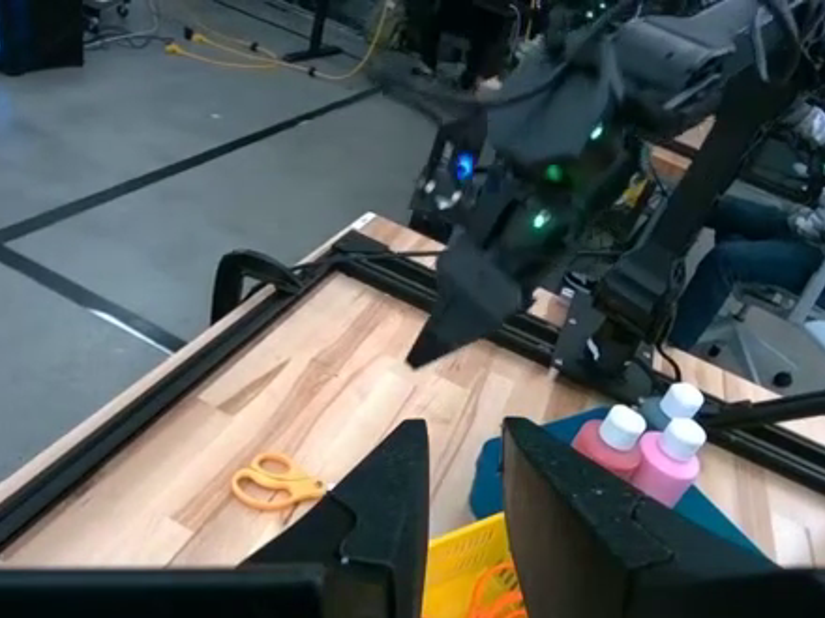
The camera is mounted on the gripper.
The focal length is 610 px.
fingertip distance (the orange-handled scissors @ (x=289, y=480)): 433 mm
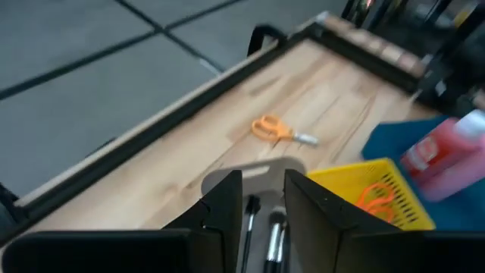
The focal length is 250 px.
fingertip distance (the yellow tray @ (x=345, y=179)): 312 mm
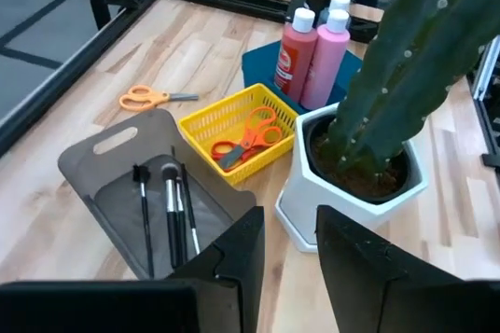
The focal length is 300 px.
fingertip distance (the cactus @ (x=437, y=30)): 149 mm
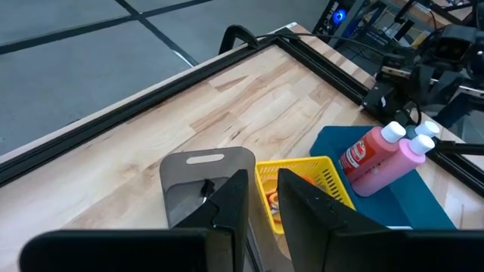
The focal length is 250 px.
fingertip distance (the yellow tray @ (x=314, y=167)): 363 mm
